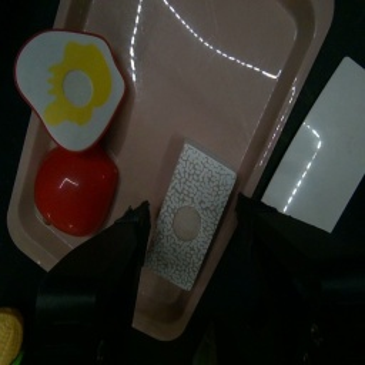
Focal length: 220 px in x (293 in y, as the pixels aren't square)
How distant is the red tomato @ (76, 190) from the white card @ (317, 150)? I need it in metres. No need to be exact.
0.18 m
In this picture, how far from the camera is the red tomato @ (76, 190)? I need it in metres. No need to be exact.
0.16 m
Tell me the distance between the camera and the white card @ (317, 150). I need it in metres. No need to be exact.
0.16 m
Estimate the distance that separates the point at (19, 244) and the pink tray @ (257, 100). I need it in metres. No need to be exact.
0.20 m
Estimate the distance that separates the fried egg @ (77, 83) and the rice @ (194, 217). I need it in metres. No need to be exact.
0.10 m
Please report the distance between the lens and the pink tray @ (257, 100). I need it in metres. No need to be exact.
0.16 m
